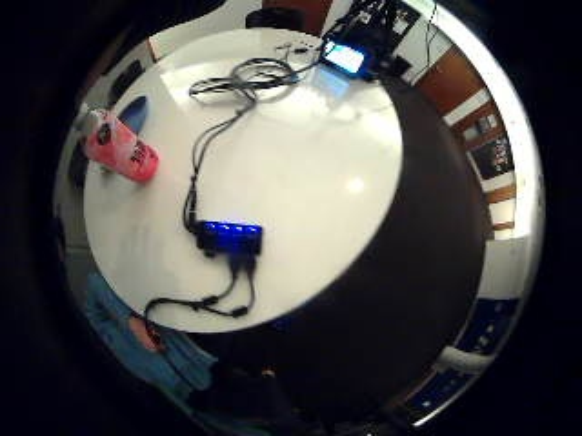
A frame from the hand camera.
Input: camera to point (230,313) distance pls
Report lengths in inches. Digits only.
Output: 6.0
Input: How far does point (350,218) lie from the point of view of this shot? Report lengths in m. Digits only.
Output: 0.211
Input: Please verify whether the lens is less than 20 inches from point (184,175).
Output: yep
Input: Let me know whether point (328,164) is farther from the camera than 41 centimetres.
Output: nope
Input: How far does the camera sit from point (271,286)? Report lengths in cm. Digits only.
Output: 17.3
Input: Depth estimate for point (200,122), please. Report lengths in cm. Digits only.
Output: 21.2
